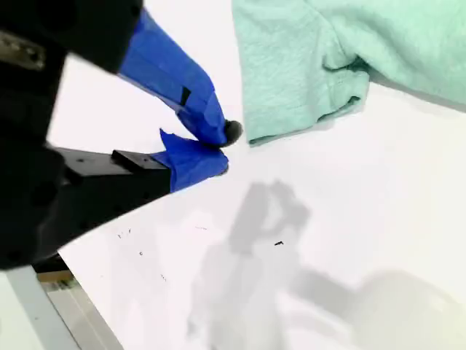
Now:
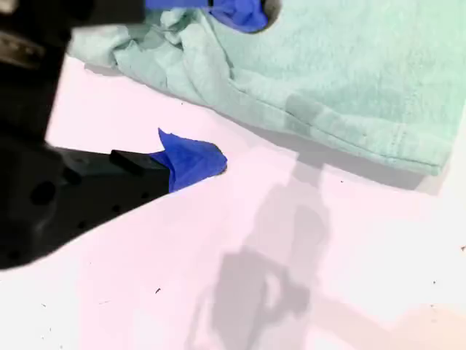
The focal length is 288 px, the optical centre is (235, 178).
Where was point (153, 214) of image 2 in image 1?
[301, 139]
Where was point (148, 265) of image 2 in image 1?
[279, 203]
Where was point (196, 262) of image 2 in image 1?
[365, 223]
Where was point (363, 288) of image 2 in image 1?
out of view
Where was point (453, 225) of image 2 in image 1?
out of view
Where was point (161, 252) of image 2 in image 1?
[305, 192]
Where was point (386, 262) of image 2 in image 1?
out of view
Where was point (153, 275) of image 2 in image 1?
[285, 217]
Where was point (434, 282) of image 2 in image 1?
out of view
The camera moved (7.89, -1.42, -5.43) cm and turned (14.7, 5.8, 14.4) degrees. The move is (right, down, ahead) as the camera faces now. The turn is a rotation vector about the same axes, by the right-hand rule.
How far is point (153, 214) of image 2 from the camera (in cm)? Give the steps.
Same point in image 1: (301, 139)
Lens distortion: small
With the camera's turn undone = (301, 139) rotated by (-14.7, -5.8, -14.4) degrees = (268, 201)
Shift in x = 268 - 153 = 115 px
Pixels from centre = 268 - 235 = 33 px
Depth = (focal length × move right - pixels from centre × move ahead) / shift = (288 × 7.89 - 33 × (-5.43)) / 115 = (2272.32 - (-179.19)) / 115 = 2451.51 / 115 = 21.3 cm
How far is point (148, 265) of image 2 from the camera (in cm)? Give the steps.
Same point in image 1: (279, 203)
Lens distortion: small
With the camera's turn undone = (279, 203) rotated by (-14.7, -5.8, -14.4) degrees = (266, 271)
Shift in x = 266 - 148 = 118 px
Pixels from centre = 266 - 235 = 31 px
Depth = (focal length × move right - pixels from centre × move ahead) / shift = (288 × 7.89 - 31 × (-5.43)) / 118 = (2272.32 - (-168.33)) / 118 = 2440.65 / 118 = 20.7 cm
